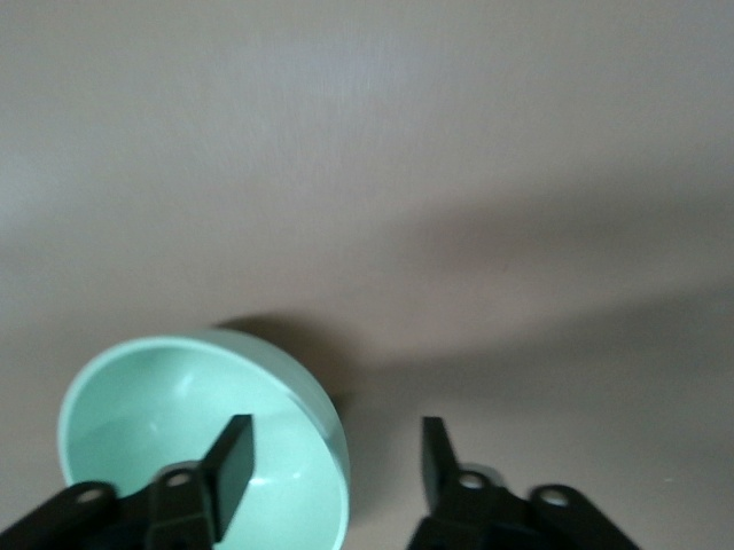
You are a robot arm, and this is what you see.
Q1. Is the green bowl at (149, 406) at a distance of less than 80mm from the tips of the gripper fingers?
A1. no

